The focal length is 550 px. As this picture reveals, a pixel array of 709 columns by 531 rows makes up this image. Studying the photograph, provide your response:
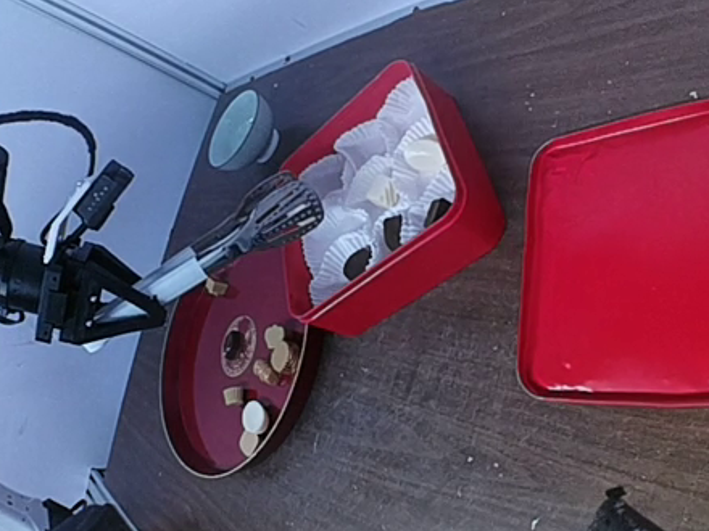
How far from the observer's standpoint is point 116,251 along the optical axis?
0.84 metres

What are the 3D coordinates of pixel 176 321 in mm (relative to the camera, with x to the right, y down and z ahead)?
(-234, 74, 692)

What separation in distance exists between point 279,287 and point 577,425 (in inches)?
14.09

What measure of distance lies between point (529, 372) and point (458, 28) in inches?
13.68

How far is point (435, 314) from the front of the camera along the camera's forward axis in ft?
1.37

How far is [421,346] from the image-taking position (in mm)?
418

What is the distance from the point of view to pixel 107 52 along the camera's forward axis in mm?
822

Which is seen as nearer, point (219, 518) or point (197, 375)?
point (219, 518)

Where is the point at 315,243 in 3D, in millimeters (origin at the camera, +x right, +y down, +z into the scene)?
(-37, -20, 507)

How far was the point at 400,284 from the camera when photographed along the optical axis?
0.41m

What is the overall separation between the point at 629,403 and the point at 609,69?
0.24 metres

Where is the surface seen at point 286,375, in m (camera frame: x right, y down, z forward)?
(-0.065, 0.106, 0.514)

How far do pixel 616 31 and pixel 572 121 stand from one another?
0.282 feet

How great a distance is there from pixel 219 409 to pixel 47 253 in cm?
29.2

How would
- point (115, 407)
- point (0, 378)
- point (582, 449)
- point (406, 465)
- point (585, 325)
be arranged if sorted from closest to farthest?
point (582, 449) → point (585, 325) → point (406, 465) → point (0, 378) → point (115, 407)

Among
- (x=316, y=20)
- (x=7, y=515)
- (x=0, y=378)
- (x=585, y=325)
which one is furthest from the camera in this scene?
(x=0, y=378)

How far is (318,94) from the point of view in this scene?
0.66m

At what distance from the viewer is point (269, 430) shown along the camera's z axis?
1.671ft

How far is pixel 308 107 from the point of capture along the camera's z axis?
2.176 ft

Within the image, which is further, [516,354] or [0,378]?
[0,378]

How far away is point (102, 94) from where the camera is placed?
32.32 inches

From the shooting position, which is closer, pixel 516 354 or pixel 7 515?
pixel 516 354

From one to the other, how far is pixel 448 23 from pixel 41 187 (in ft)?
2.15
